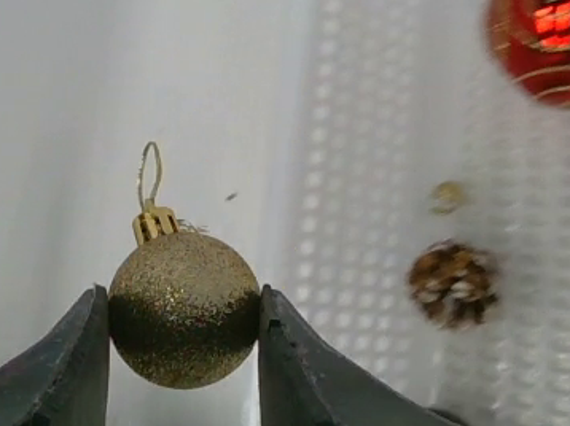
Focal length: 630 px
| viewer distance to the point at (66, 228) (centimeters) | 54.2 |
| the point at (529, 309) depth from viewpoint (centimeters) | 31.1 |
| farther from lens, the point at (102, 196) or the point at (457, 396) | point at (102, 196) |
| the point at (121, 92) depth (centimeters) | 52.4 |
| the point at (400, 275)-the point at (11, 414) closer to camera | point at (11, 414) |
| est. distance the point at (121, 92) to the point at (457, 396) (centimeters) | 35.9 |
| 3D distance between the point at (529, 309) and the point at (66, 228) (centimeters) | 38.9 |
